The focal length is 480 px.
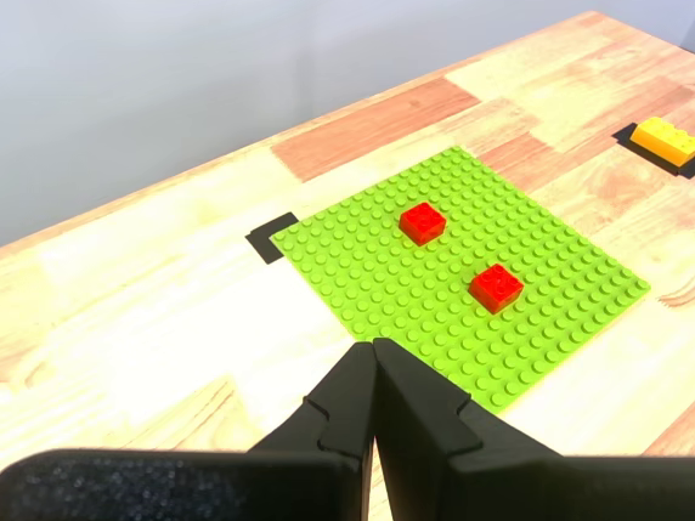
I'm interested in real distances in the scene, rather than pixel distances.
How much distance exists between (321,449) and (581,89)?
734mm

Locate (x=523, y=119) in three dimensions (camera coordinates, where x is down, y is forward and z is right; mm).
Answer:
(-178, 615, 221)

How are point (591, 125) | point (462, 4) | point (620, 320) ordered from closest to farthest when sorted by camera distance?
point (620, 320) → point (591, 125) → point (462, 4)

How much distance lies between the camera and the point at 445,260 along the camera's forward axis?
0.454 metres

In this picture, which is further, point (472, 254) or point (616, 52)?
point (616, 52)

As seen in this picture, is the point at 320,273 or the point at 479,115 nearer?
the point at 320,273

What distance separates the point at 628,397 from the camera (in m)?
0.374

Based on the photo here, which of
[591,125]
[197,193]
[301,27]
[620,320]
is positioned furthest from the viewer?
[301,27]

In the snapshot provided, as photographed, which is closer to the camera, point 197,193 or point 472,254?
point 472,254

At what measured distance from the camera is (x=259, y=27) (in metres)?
1.020

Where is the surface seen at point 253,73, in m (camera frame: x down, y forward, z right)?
(-0.423, 1.082, -0.214)

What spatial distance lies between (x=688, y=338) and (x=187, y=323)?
42.5 cm

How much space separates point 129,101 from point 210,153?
9.26 inches

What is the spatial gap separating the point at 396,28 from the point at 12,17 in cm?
85.9

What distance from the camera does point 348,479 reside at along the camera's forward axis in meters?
0.034

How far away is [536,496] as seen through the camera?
39 mm

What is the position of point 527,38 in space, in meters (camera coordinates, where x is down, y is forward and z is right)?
(-0.346, 0.760, 0.280)

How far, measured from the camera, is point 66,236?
1.507 ft

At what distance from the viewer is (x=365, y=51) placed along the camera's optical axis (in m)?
1.240

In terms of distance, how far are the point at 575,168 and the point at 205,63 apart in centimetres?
77.4

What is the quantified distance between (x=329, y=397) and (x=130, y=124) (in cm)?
105.3

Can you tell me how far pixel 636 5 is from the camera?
178.2cm

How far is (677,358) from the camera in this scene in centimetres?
39.9
